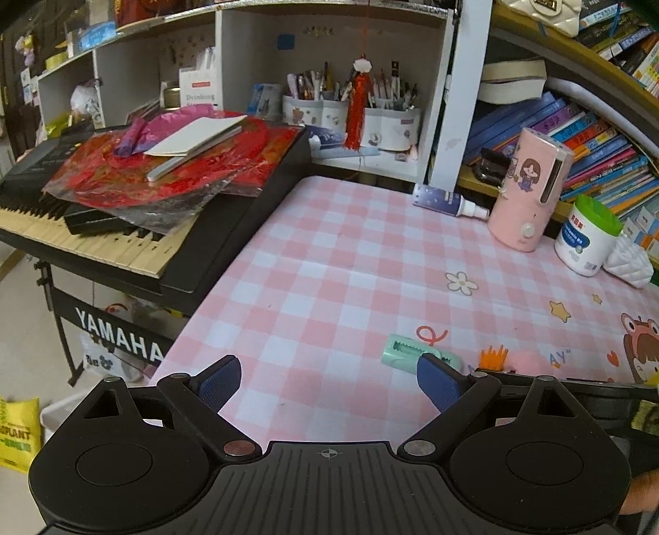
Is the surface at x=522, y=341 or is the surface at x=169, y=185 the farther one from the camera?
surface at x=169, y=185
Is the surface at x=547, y=87 or is the surface at x=372, y=298 the farther one from the camera?
surface at x=547, y=87
For this image, determine the depth of the surface at x=436, y=308. Report lengths in inches.
11
Find the real distance, not the image one, between the surface at x=372, y=298 and the surface at x=199, y=297. Report lengths in inches.
7
camera to the surface at x=93, y=248 distance pls
Report lengths in inches.
12
Find the distance between the surface at x=199, y=297 and the camera. Report lengths in inches.
11
Please compute the straight-line distance between the surface at x=436, y=308 and the surface at x=169, y=185. Report lengths in inches.
13
